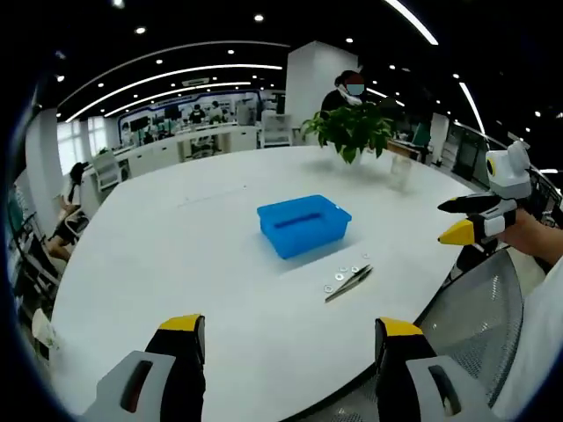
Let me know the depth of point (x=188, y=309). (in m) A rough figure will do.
Looks like 0.24 m.

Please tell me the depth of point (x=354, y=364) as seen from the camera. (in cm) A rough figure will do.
Roughly 18 cm from the viewpoint.

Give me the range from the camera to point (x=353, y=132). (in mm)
About 574 mm from the camera.

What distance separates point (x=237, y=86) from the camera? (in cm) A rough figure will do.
Point (x=237, y=86) sits about 424 cm away.

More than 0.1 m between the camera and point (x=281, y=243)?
Yes.

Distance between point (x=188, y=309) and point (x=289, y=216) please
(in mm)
About 292 mm.

